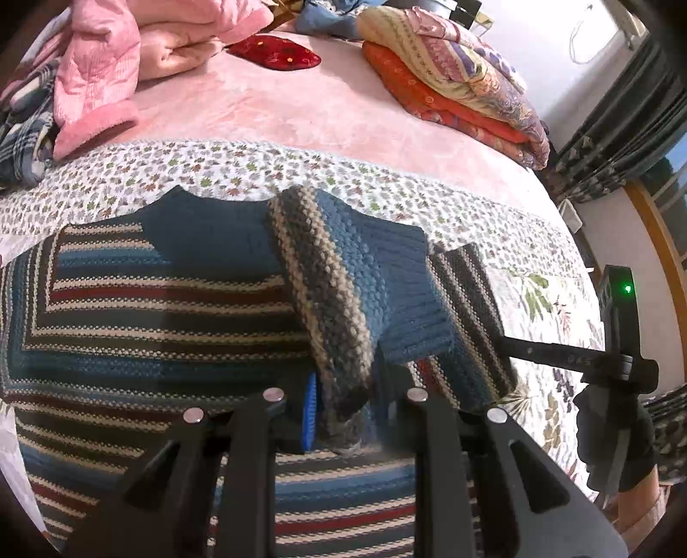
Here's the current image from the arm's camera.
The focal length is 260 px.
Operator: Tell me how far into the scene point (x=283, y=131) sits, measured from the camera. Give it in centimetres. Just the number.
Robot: 32.9
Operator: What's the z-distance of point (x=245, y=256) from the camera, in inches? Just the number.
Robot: 8.5
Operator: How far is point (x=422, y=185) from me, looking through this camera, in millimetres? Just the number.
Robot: 364
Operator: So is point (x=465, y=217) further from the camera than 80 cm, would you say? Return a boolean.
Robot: false
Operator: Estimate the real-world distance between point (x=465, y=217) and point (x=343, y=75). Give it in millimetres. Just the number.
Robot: 477
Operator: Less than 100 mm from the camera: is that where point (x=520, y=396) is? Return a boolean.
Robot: false
